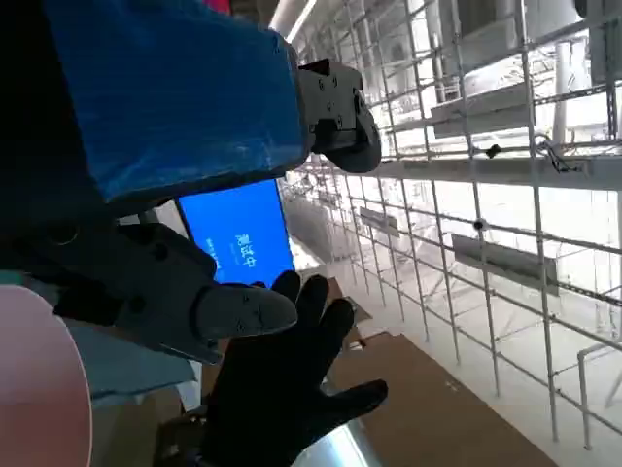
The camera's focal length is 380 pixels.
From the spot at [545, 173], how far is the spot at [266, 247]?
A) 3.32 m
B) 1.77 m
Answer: B
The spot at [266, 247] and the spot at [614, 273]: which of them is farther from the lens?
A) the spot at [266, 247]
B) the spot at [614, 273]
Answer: B
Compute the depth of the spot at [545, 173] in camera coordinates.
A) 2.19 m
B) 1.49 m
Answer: A
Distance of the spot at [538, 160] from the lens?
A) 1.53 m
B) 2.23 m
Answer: B
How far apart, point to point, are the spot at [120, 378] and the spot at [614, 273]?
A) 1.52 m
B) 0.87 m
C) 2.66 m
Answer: C
